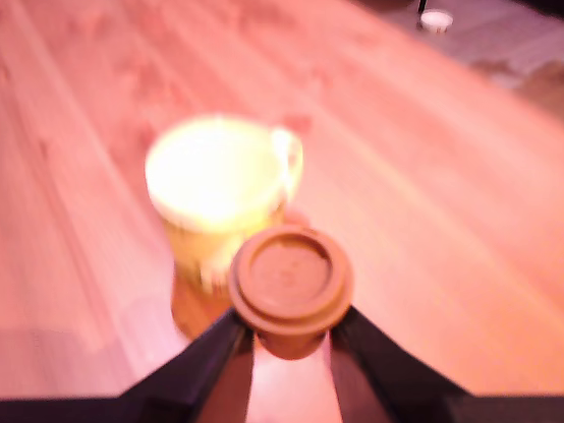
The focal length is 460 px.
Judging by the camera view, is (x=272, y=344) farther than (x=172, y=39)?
No

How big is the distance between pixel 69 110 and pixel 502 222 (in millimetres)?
384

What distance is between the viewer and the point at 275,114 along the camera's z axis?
0.426 meters

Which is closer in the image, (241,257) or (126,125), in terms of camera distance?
(241,257)

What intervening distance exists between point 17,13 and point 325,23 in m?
0.384

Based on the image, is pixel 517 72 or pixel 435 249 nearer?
pixel 435 249

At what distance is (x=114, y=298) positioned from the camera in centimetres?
29.1

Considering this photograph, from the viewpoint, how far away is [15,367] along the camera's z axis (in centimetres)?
25.9

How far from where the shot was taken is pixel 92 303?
0.288m

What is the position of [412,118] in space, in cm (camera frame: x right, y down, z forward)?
(11.9, -8.5, 42.2)

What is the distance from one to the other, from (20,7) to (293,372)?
0.585 metres

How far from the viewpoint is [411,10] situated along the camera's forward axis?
7.264 feet

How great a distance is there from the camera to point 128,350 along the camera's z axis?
26.7 centimetres

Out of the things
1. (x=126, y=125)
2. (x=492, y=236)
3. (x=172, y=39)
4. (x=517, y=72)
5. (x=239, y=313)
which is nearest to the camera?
(x=239, y=313)

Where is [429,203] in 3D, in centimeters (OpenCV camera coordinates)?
(11.1, -0.6, 34.9)

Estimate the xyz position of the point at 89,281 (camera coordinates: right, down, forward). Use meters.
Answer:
(-0.126, 0.046, 0.299)

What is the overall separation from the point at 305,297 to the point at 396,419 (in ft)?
0.099

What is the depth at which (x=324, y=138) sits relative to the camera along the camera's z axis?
0.402 m

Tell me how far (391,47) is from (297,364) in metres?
0.386

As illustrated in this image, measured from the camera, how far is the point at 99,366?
26.1cm

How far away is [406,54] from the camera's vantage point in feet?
1.646

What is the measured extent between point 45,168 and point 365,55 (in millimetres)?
340

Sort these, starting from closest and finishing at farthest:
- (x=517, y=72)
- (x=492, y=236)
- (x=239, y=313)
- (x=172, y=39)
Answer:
(x=239, y=313) → (x=492, y=236) → (x=172, y=39) → (x=517, y=72)
